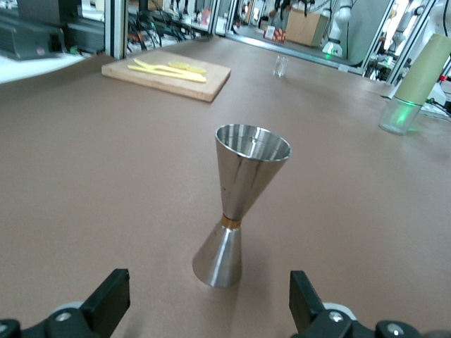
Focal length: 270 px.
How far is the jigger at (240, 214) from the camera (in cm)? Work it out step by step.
Real span ≈ 12.2 cm
Edges: (228, 286), (256, 126)
Span in the image = √((256 − 228)² + (286 − 126)²) = 162 px
Distance from the camera = focal length × real span / span in the image = 270 × 12.2 / 162 = 20.3 cm
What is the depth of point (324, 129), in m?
0.61
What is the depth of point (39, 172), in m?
0.27
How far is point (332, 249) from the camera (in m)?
0.27
